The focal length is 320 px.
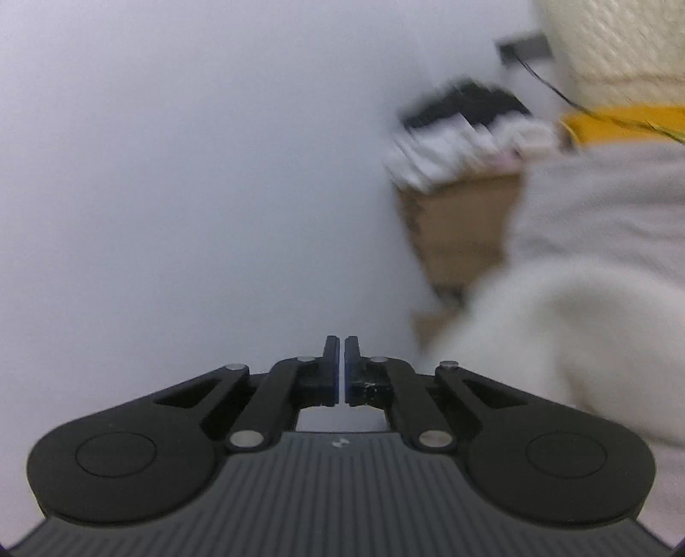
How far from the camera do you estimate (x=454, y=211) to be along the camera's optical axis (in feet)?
2.295

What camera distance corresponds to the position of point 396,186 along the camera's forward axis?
78.9cm

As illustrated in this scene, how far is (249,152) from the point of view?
542 millimetres

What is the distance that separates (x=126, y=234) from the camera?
0.410m

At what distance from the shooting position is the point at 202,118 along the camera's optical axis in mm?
472

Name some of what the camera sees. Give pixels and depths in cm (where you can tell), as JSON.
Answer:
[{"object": "white wall", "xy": [171, 171], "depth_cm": 44.9}, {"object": "cardboard box", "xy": [458, 231], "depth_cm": 72.2}, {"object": "white sleeve", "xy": [577, 334]}]

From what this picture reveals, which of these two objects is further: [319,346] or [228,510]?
[319,346]

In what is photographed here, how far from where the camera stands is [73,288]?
353mm

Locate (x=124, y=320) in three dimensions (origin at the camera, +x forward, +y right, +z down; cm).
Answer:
(41.3, -34.0, 8.1)

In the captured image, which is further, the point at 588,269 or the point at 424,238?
the point at 424,238

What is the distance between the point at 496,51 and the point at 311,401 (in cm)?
104.9

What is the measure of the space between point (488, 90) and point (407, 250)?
1.847 feet

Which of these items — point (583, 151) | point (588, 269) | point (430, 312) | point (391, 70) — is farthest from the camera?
point (430, 312)

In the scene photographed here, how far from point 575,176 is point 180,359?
2.261ft

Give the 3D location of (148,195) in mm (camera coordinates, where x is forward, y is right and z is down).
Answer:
(428, -303, -116)

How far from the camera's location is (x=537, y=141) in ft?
1.846

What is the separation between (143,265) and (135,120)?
0.771ft

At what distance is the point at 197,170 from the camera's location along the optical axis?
480 mm
